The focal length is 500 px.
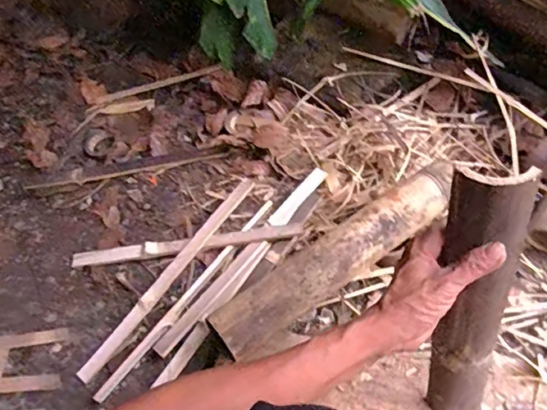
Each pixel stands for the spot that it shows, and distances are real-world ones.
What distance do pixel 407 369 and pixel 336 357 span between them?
1.002 ft

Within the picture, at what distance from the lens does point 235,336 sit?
0.660 m

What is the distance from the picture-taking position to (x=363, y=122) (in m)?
0.936

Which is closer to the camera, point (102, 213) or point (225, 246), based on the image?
point (225, 246)

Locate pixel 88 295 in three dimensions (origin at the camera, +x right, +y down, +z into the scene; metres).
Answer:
(-0.309, 0.152, 0.856)

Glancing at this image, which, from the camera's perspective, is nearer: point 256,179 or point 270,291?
point 270,291

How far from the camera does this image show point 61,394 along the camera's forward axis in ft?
2.522

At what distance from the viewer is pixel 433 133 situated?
36.19 inches

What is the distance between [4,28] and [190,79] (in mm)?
552

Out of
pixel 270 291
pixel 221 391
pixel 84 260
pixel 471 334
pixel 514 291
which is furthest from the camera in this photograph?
pixel 84 260

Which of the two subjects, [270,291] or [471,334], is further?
[270,291]

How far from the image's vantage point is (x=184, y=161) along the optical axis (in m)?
1.004

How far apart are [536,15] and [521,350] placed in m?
0.616

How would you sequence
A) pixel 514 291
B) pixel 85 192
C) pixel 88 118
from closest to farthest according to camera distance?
pixel 514 291 < pixel 85 192 < pixel 88 118

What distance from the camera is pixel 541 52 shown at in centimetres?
92.4

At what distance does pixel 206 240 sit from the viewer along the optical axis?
0.832 metres

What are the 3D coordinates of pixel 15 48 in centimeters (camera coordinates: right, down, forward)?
(-66.4, -40.4, 132.3)

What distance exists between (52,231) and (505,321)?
0.804 meters

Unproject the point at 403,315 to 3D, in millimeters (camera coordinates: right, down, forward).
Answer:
(113, 95, 428)

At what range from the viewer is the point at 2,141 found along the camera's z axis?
44.38 inches

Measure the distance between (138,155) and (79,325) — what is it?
35.5 cm

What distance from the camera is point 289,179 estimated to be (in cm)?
94.1

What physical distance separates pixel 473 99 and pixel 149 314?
758 millimetres
